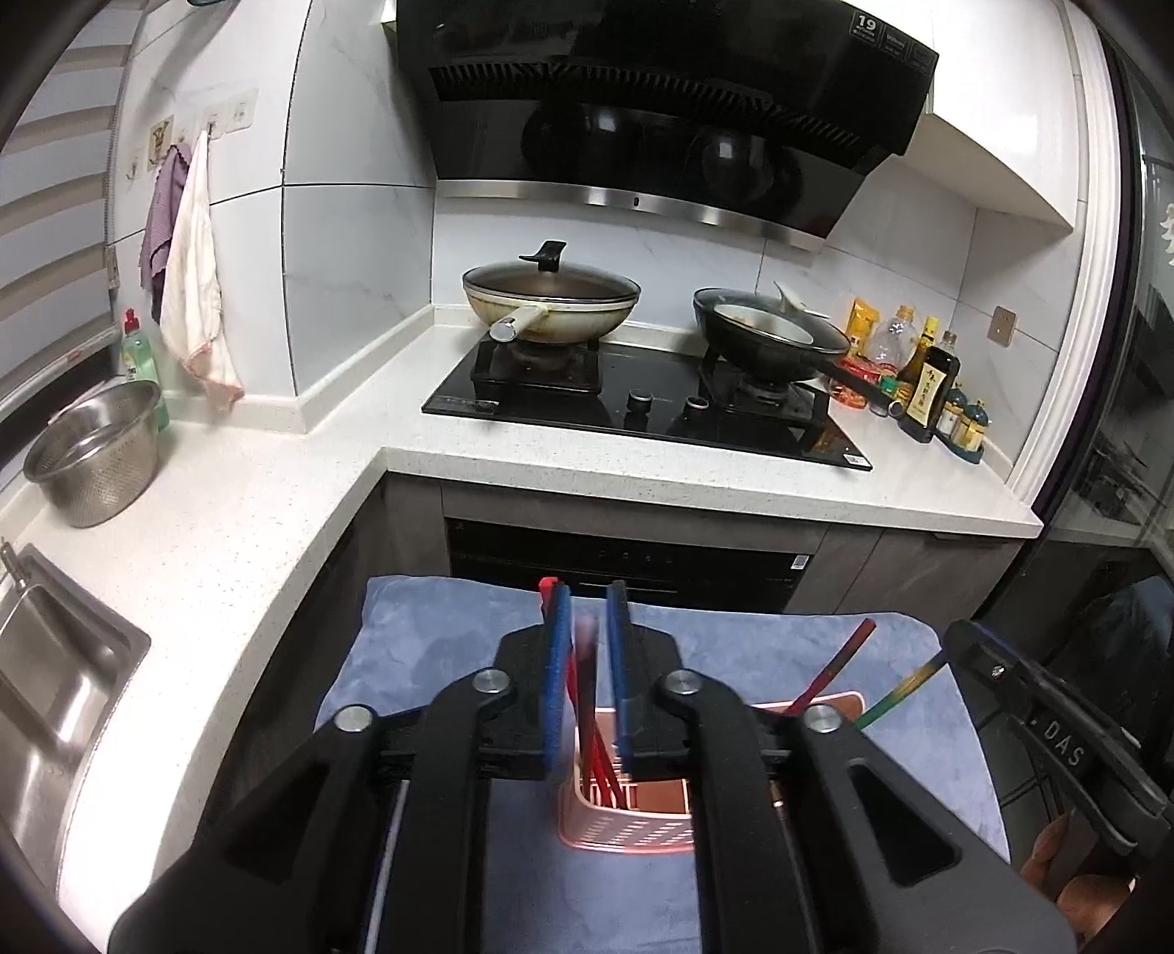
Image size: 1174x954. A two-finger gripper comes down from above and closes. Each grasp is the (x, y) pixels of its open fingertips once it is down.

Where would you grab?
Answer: [[820, 645], [857, 677]]

